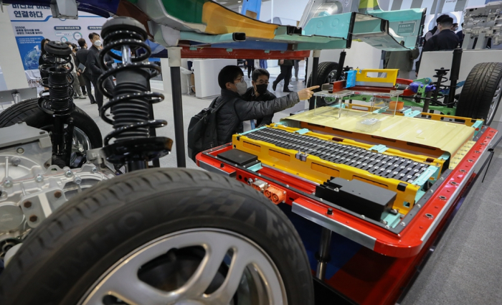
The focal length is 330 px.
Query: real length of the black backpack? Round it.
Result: 53 cm.
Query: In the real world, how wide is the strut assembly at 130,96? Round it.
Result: 18 cm.
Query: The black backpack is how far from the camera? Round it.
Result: 263 cm.
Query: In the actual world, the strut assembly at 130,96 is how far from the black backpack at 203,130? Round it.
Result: 167 cm.
